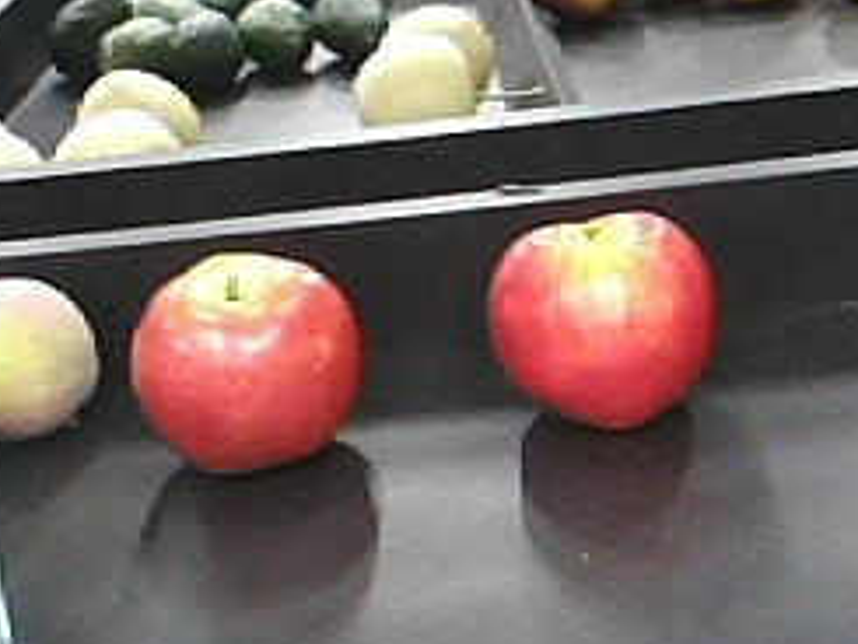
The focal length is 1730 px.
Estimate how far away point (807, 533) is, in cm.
66.2
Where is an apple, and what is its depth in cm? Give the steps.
Pixel: (250, 341)
Edge pixels: (131, 362), (362, 362)
Apparent size = 362 - 131 = 231 px
True size: about 9.7 cm
Depth = focal length * true size / apparent size = 1730 * 9.7 / 231 = 72.6 cm
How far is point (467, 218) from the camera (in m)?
0.828
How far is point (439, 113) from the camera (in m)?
1.062
